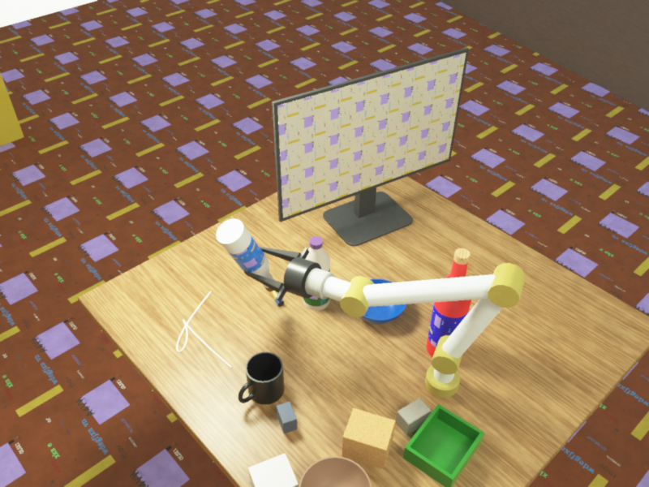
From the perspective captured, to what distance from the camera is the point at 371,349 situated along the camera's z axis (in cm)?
145.4

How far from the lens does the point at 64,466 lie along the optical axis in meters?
2.12

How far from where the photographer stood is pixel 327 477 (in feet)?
3.96

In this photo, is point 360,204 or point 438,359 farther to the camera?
point 360,204

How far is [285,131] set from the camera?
4.779ft

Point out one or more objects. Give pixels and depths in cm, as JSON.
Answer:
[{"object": "bottle", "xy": [243, 248], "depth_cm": 128.9}, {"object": "box", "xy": [368, 438], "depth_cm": 120.1}, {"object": "block", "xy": [412, 416], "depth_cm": 127.1}]

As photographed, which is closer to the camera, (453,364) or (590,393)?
(453,364)

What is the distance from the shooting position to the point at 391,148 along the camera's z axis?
5.497 feet

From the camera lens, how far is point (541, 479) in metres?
2.10

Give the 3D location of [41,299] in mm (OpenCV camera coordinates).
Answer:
(-1213, 238, 2695)

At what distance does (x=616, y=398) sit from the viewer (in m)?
2.34

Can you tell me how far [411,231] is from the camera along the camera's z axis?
69.45 inches

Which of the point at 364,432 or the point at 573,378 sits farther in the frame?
the point at 573,378

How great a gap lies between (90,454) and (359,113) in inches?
59.23

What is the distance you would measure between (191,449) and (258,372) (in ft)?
3.13

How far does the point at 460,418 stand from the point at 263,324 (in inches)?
20.07

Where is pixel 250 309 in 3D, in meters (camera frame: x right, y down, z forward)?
(-0.182, 0.162, 1.543)

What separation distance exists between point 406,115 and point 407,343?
0.59 meters
